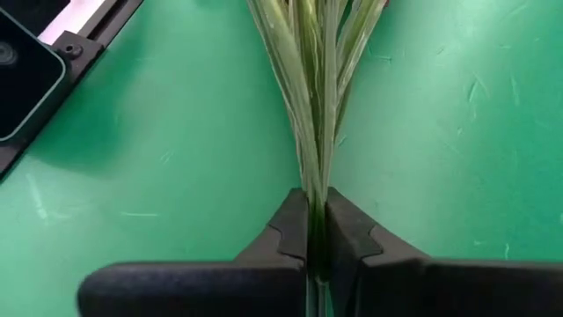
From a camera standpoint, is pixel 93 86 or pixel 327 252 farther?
pixel 93 86

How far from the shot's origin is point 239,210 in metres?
0.11

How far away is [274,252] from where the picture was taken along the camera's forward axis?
0.06 meters

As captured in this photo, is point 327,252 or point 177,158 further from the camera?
point 177,158

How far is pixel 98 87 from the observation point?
128 mm

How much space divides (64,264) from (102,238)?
0.01 metres

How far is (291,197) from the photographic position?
95 millimetres

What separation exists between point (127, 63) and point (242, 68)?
2.14 inches

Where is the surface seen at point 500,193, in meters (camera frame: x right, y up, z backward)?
(0.082, -0.014, -0.105)

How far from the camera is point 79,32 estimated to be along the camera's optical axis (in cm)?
13.5

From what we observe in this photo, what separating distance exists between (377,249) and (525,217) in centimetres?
7.9

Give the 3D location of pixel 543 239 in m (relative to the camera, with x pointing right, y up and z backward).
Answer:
(0.093, -0.029, -0.100)

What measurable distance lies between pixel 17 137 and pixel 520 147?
20.0 centimetres

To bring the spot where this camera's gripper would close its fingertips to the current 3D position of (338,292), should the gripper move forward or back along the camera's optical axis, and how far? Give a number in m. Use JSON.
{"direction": "back", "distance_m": 0.032}

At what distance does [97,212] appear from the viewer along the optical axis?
0.11 m

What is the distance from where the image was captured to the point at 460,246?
0.329 ft

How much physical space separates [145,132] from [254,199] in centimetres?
5.6

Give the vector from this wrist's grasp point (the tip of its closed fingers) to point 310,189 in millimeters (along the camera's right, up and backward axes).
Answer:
(0, 7, 10)

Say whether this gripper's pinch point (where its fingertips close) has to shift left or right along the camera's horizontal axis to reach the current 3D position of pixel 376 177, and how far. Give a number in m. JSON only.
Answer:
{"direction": "right", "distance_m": 0.026}

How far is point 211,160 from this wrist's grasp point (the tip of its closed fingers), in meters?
0.04

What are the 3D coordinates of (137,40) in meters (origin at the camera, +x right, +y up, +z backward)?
(-0.069, 0.056, -0.136)

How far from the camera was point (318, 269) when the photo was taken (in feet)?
0.30

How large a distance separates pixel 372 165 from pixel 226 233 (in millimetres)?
62

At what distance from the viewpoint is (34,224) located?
0.11 m
